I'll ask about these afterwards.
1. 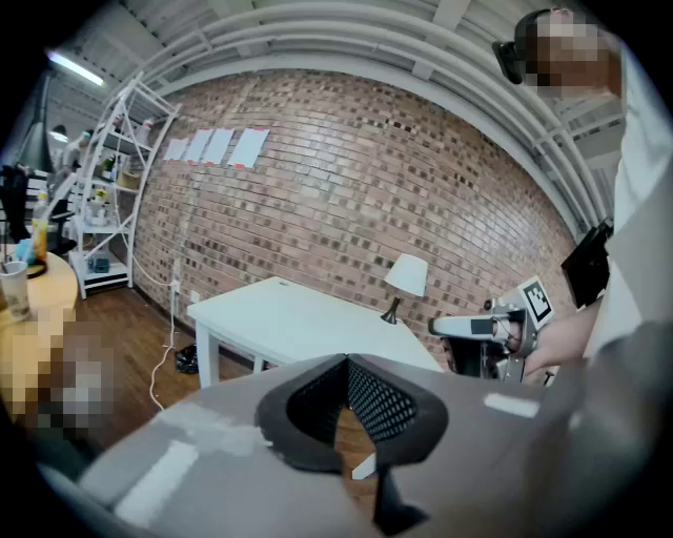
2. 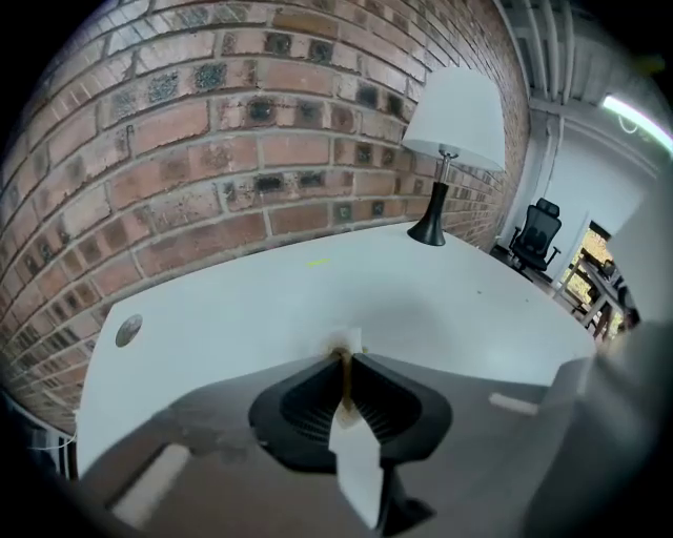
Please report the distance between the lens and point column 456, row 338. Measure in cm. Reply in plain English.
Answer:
As far as I can tell, point column 456, row 338 is 14.9 centimeters from the camera.
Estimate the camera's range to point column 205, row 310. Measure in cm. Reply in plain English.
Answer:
Point column 205, row 310 is at a depth of 16.1 centimeters.
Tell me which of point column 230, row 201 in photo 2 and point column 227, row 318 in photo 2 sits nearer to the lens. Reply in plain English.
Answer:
Weighing point column 230, row 201 in photo 2 against point column 227, row 318 in photo 2 for camera distance, the nearer is point column 227, row 318 in photo 2.
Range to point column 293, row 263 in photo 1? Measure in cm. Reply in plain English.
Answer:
Point column 293, row 263 in photo 1 has a depth from the camera of 100.4 centimeters.
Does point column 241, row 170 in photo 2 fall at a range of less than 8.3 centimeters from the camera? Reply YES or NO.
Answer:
NO
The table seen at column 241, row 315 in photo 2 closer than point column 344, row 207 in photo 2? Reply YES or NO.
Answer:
YES
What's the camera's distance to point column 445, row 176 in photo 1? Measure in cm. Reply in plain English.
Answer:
As far as I can tell, point column 445, row 176 in photo 1 is 77.5 centimeters from the camera.
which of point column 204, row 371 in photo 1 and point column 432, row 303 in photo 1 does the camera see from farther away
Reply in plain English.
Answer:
Between point column 204, row 371 in photo 1 and point column 432, row 303 in photo 1, the object deeper in the scene is point column 432, row 303 in photo 1.
